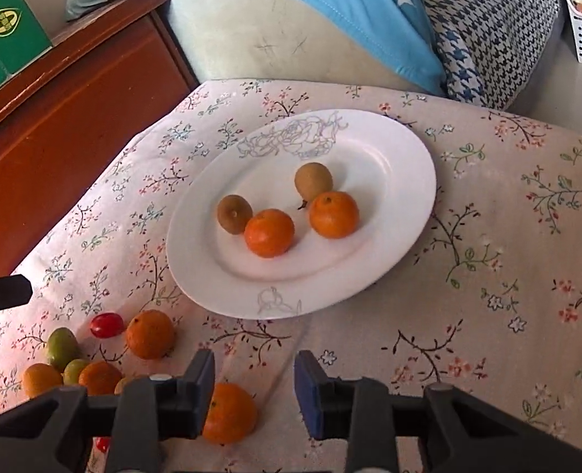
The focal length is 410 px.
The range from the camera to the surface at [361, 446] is 0.065 metres.
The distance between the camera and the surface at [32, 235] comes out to 0.417 metres.
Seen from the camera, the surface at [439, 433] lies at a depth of 0.069 metres.
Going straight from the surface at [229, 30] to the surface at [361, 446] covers 0.463 metres.
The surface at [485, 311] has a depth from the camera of 0.206 metres.
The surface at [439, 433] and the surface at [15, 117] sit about 0.469 metres from each other.
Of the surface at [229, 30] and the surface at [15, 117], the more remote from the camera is the surface at [229, 30].
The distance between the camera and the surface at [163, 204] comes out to 0.376 metres.
